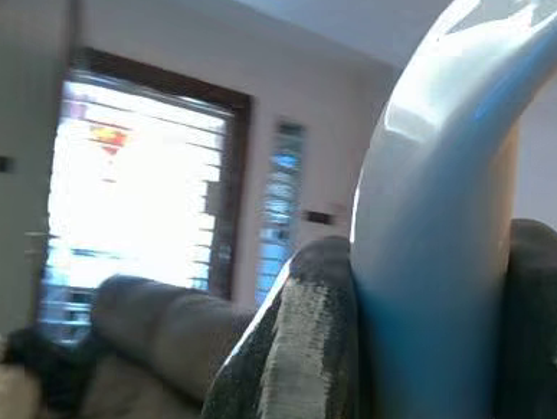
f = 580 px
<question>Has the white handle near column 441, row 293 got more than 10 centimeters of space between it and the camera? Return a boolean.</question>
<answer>false</answer>
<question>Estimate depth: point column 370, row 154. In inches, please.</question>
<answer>3 inches</answer>
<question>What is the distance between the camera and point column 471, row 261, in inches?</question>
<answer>3 inches</answer>
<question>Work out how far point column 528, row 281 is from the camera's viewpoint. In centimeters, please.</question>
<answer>7 centimeters</answer>
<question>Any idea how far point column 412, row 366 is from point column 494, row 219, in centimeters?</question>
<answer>2 centimeters</answer>
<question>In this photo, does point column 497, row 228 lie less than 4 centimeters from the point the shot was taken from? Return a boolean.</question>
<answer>false</answer>
